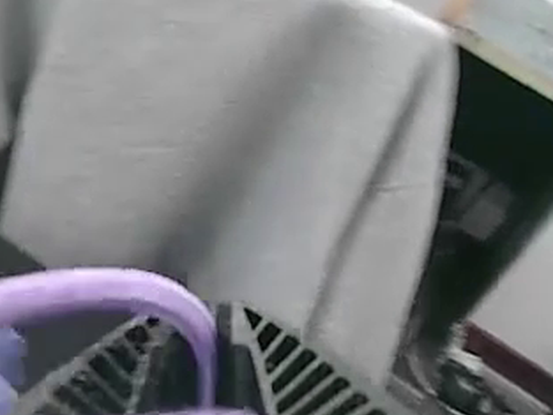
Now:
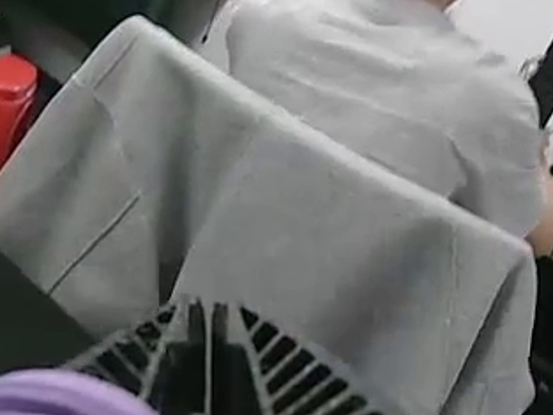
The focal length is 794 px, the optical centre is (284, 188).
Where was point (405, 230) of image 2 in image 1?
[301, 21]
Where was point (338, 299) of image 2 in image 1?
[225, 109]
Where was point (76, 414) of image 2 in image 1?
on the gripper
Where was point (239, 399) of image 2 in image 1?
on the gripper
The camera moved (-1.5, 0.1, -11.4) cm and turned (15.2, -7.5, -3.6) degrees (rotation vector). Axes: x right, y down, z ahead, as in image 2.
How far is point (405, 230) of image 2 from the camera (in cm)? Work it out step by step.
Match in image 1: (301, 21)
Lens distortion: small
With the camera's turn undone = (301, 21) rotated by (-15.2, 7.5, 3.6) degrees = (409, 238)
Parallax in y = 238 - 230 = 8 px, too small to triangulate
Depth ~ 69.6 cm
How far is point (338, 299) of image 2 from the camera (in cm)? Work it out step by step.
Match in image 1: (225, 109)
Lens distortion: small
With the camera's turn undone = (225, 109) rotated by (-15.2, 7.5, 3.6) degrees = (328, 321)
Parallax in y = 321 - 299 = 22 px
Pixels from centre = 321 - 188 = 133 px
Depth = (focal length * move down - pixels from centre * move ahead) / parallax = (794 * 0.1 - 133 * (-11.4)) / 22 = (79.4 - (-1516.2)) / 22 = 1595.6 / 22 = 72.5 cm
